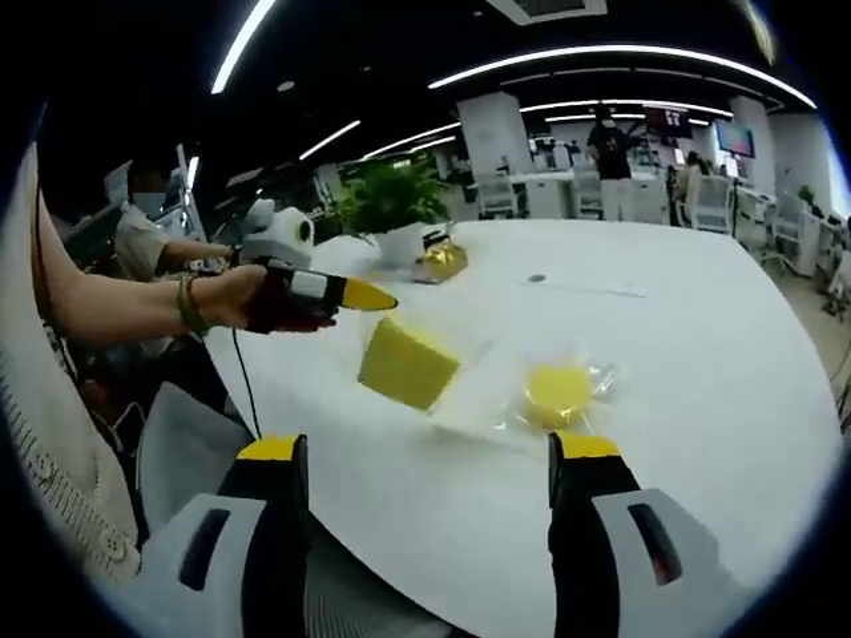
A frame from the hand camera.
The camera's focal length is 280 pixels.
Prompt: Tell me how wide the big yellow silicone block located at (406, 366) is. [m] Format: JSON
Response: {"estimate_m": 0.081}

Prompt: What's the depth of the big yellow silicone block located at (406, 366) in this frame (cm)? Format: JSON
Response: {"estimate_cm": 25.8}

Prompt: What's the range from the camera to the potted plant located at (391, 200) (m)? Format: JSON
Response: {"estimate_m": 0.763}

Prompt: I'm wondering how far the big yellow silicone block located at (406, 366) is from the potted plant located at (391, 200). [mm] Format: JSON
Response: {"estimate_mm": 638}

